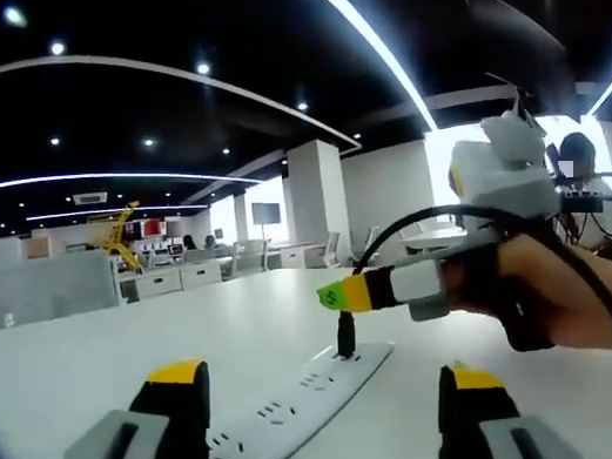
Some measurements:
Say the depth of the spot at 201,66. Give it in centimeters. 185.1cm or so.
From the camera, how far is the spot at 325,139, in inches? The camera is 186.7in from the spot at 325,139.
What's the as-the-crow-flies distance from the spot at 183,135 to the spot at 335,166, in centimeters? About 284.3cm.
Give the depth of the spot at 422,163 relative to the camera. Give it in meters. Approximately 4.401m.
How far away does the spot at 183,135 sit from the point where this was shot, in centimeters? Somewhere near 363.1cm.
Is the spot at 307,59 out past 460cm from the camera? no
